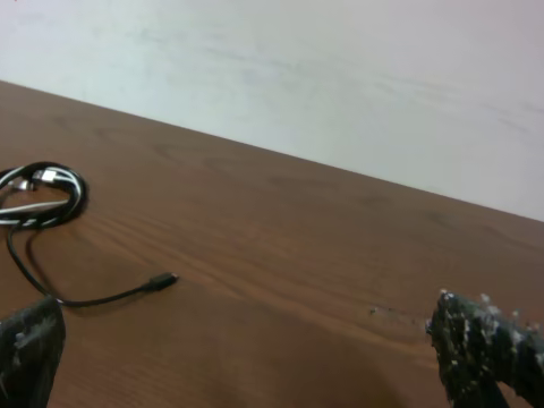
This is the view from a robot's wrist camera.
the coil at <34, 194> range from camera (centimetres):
40.9
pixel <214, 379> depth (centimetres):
26.5
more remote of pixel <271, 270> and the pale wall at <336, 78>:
pale wall at <336, 78>
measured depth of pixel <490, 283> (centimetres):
42.9
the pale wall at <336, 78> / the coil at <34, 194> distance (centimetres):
44.4
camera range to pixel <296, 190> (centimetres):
53.5
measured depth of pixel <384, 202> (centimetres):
55.5
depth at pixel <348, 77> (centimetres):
55.9
